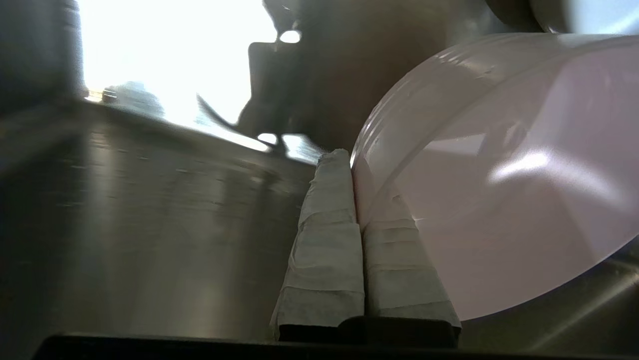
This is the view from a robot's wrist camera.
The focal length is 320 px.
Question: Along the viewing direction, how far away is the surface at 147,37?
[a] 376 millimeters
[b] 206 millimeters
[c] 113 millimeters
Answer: b

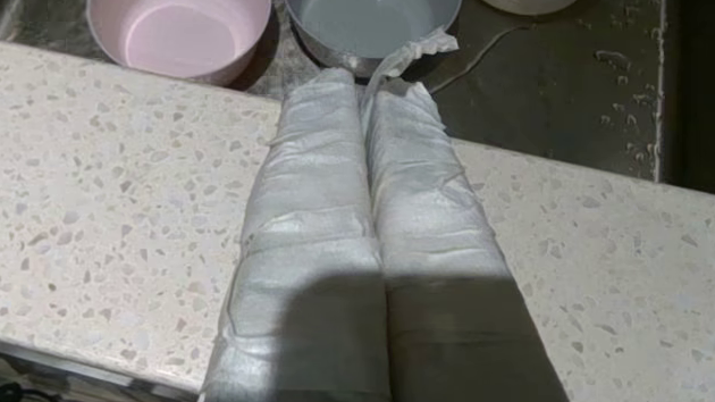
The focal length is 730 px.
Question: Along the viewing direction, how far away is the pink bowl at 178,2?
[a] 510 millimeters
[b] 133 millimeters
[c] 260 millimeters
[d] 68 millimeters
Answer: a

